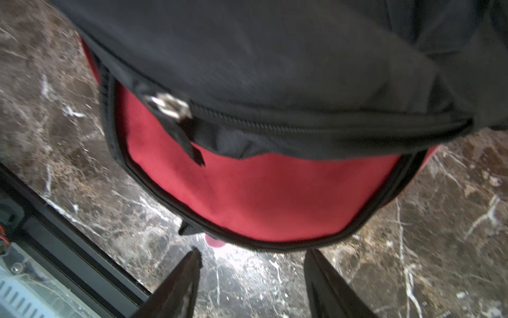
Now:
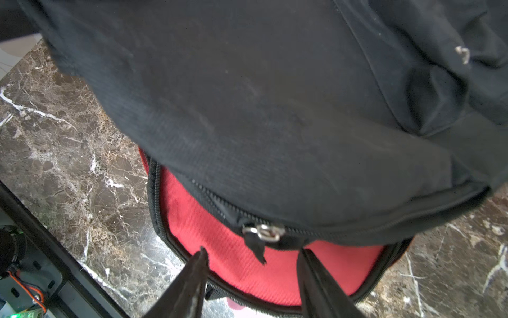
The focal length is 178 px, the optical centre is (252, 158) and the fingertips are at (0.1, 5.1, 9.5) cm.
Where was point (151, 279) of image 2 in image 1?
[125, 217]
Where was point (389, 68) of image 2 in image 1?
out of view
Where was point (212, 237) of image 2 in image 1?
[182, 166]
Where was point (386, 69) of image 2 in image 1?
out of view
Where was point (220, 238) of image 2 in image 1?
[193, 168]
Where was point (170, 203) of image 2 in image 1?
[130, 126]
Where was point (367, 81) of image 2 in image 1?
out of view
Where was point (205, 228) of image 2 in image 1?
[174, 155]
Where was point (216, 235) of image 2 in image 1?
[187, 165]
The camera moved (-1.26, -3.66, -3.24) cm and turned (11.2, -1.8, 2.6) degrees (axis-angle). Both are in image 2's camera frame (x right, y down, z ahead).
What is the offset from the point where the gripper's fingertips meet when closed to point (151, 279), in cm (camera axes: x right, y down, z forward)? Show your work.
Match in image 1: (125, 217)
Lens distortion: small
Corrected for the turn = (125, 217) rotated by (-11.2, 1.8, -2.6) degrees = (126, 263)
Parallax in x = 126 − 151 = -25 px
Pixels from centre = 126 − 252 = -126 px
Depth = (focal length × move right − pixels from centre × move ahead) ÷ parallax = (178 × (-1.26) − (-126) × (-3.24)) ÷ (-25) = (-224.28 − 408.24) ÷ (-25) = -632.52 ÷ (-25) = 25.3 cm
Right of the camera ≈ -14.5 cm
Down from the camera ≈ 16.1 cm
From the fingertips = (right, down, depth) − fingertips = (-14.5, 16.1, 25.3) − (0.1, 5.1, 9.5) = (-14.6, 11.0, 15.8) cm
Is that point where the fingertips would close? no
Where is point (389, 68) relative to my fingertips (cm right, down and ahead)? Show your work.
Match in image 1: out of view, so can't triangulate
Depth by eye ≈ 14.5 cm
Right of the camera ≈ 11.1 cm
Down from the camera ≈ -6.8 cm
From the fingertips = (right, down, depth) − fingertips = (11.1, -6.8, 14.5) − (0.1, 5.1, 9.5) = (11.0, -11.9, 5.0) cm
Is that point where the fingertips would close? no
